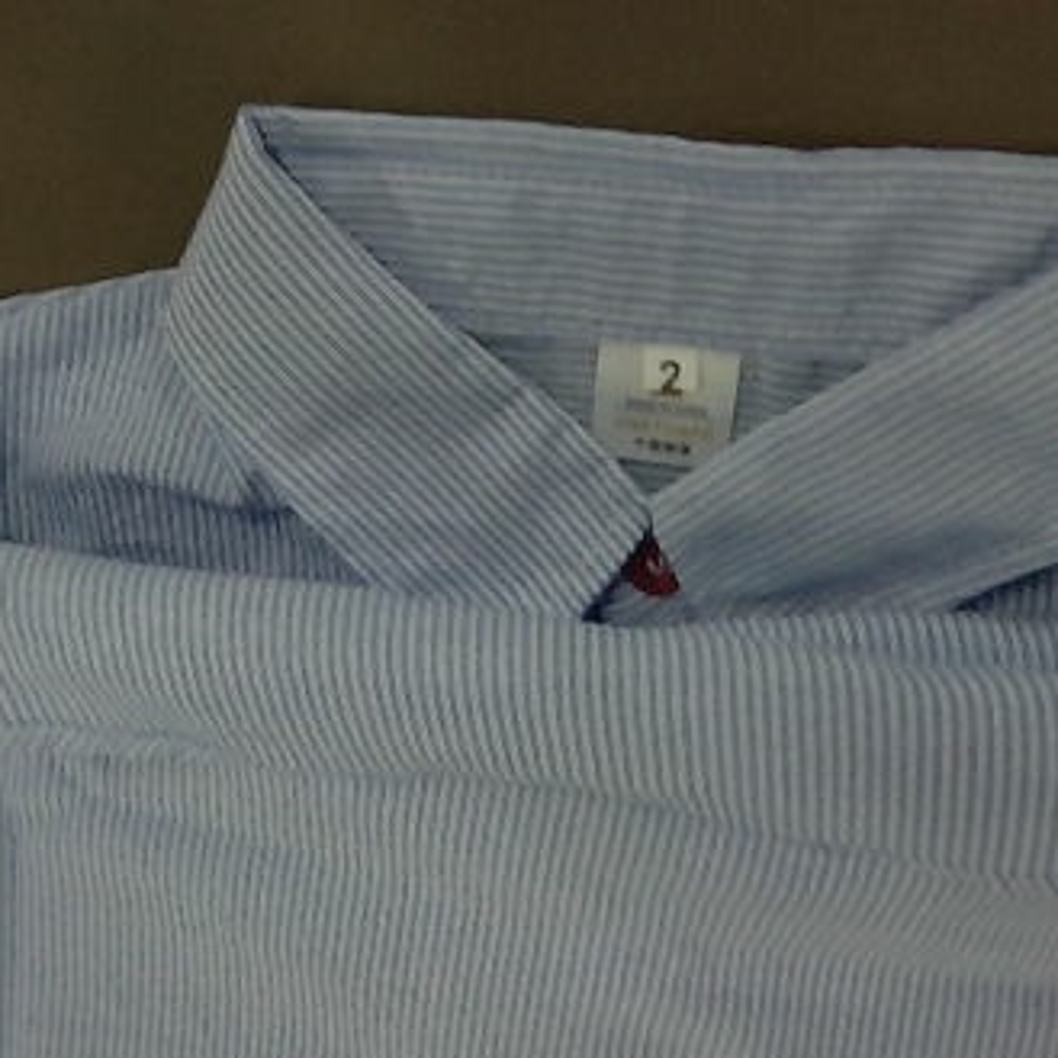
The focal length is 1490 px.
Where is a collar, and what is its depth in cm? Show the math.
Location: (1024, 319)
Edge pixels: (692, 602), (723, 146)
Apparent size = sqrt((723 - 692)^2 + (602 - 146)^2) = 457 px
Real size ≈ 8.1 cm
Distance from the camera = focal length * real size / apparent size = 1490 * 8.1 / 457 = 26.4 cm
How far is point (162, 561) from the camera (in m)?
0.299
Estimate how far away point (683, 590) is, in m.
0.273
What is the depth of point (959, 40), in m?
0.242
